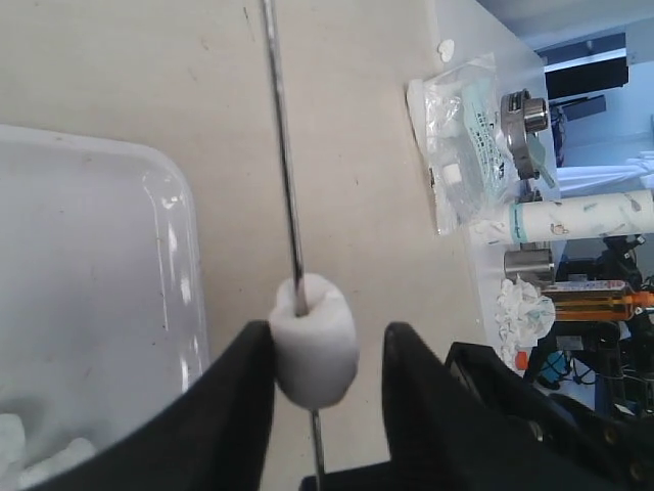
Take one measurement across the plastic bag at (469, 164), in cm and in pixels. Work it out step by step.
Real size ≈ 20.9 cm
Opposite edges: (448, 72), (481, 216)
Size in the image = √((481 − 448)² + (216 − 72)²) = 148 px
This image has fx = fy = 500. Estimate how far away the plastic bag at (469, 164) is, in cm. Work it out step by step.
Depth = focal length × real size ÷ size in the image = 500 × 20.9 ÷ 148 = 70.6 cm
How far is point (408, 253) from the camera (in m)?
0.564
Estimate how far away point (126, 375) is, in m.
0.235
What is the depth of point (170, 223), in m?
0.266
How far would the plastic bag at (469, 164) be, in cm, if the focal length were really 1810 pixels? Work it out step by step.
Depth = focal length × real size ÷ size in the image = 1810 × 20.9 ÷ 148 = 255.6 cm
